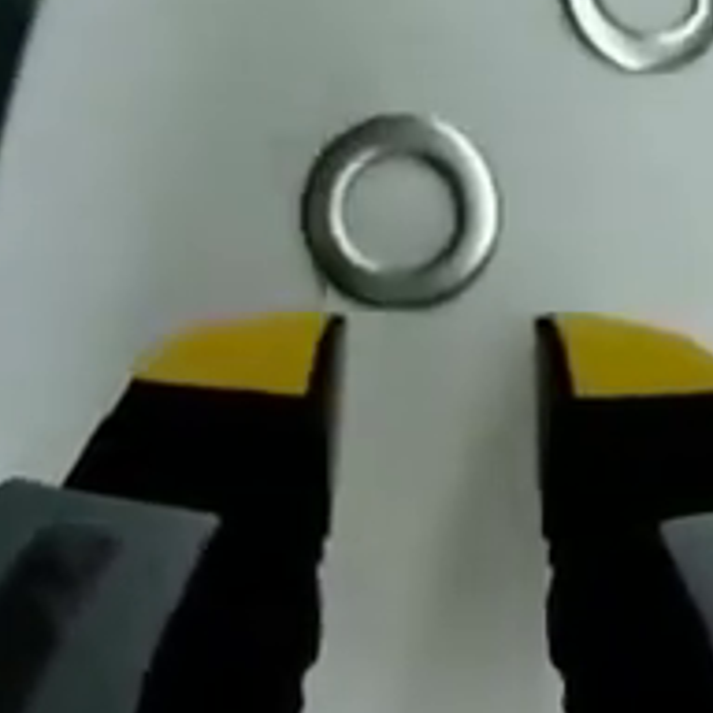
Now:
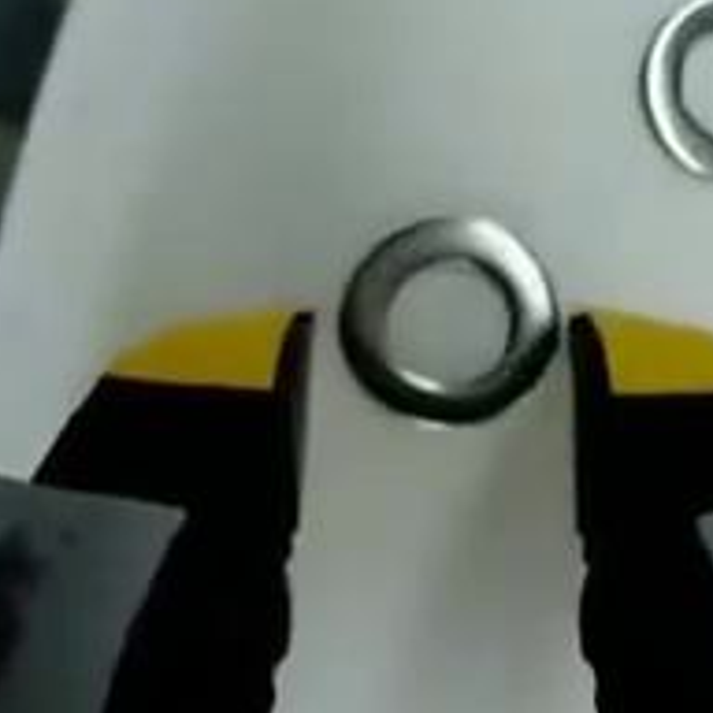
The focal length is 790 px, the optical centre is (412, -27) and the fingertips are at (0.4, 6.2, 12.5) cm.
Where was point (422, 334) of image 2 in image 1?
[372, 223]
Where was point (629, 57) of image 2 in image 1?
out of view
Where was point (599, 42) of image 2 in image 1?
out of view
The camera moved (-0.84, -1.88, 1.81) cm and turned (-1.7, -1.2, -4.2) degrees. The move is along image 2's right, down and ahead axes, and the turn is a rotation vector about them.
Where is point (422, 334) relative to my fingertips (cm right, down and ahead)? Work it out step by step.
In image 1: (372, 223)
Lens distortion: too large to triangulate
Depth: about 12.0 cm
Right of the camera: about 0.2 cm
Down from the camera: about 5.9 cm
Offset = (right, down, depth) - fingertips = (0.2, 5.9, 12.0) - (0.4, 6.2, 12.5) = (-0.2, -0.3, -0.5) cm
Would closing now pinch that exact spot? yes
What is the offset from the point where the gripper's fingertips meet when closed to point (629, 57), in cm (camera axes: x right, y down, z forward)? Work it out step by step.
In image 1: out of view, so can't triangulate
Depth: about 13.7 cm
Right of the camera = (x - centre x) * depth / focal length = (629 - 412) * 13.7 / 790 = 3.8 cm
Down from the camera = (y - centre y) * depth / focal length = (57 - (-27)) * 13.7 / 790 = 1.5 cm
Offset = (right, down, depth) - fingertips = (3.8, 1.5, 13.7) - (0.4, 6.2, 12.5) = (3.4, -4.7, 1.2) cm
Would closing now pinch that exact spot? no
